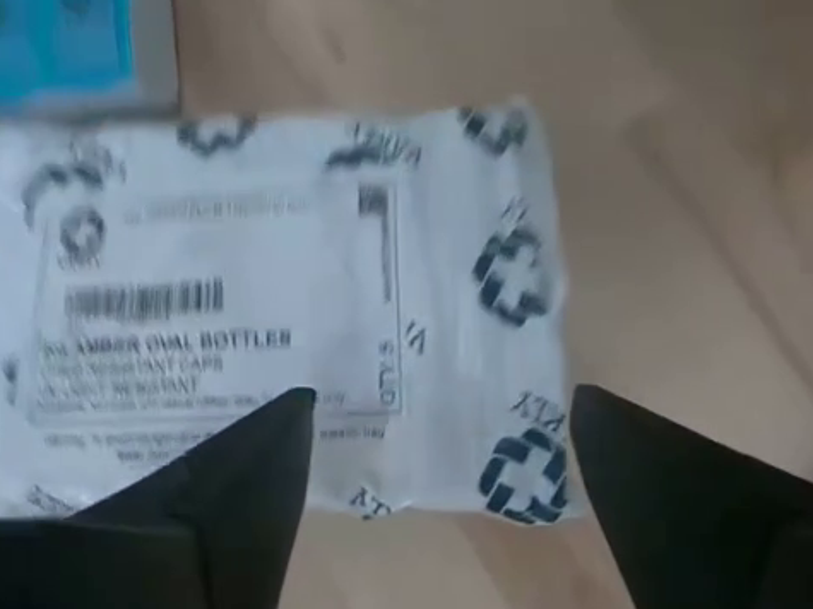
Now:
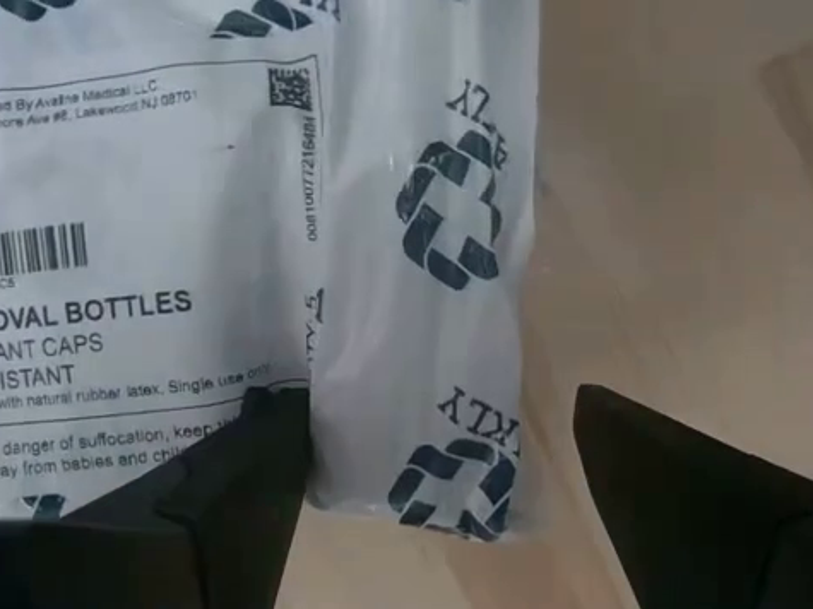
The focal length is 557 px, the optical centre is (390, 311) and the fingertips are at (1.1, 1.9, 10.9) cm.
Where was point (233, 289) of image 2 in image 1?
[322, 332]
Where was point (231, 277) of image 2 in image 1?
[322, 323]
